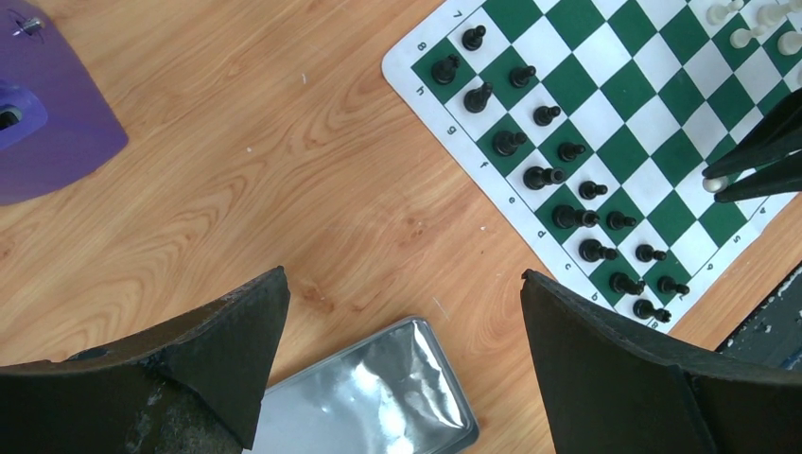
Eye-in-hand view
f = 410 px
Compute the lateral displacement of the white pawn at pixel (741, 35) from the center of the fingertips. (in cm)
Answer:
28.9 cm right to line up with the white pawn at pixel (741, 35).
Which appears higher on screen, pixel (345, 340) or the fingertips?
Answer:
The fingertips are higher in the image.
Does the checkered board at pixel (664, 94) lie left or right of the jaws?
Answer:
I'm going with right.
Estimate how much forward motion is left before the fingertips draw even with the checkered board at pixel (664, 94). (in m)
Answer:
About 0.228 m, forward only.
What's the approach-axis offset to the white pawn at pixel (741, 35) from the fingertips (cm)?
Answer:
Roughly 27.3 cm ahead of the tips.
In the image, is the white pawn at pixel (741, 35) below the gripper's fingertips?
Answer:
No.
